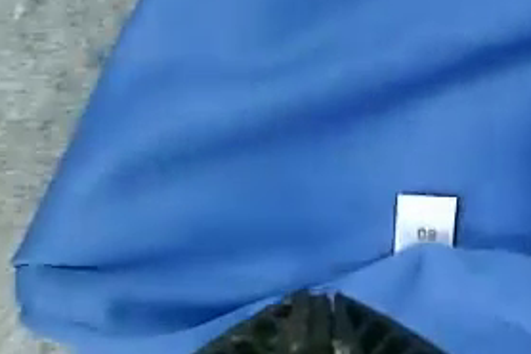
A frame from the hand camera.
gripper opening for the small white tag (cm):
1.6
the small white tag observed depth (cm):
22.3
